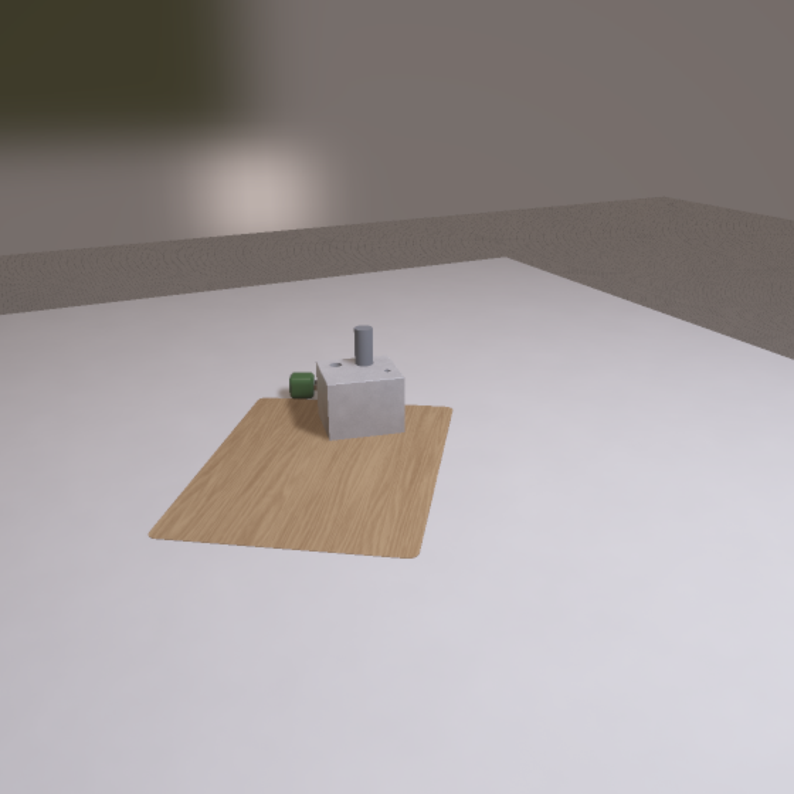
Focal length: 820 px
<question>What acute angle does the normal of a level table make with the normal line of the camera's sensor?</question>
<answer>About 68°</answer>
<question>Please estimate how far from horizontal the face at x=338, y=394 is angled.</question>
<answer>About 90°</answer>
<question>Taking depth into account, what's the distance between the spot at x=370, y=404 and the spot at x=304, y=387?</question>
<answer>About 11.4 cm</answer>
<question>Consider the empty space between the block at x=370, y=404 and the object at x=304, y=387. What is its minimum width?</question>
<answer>About 3.6 cm</answer>
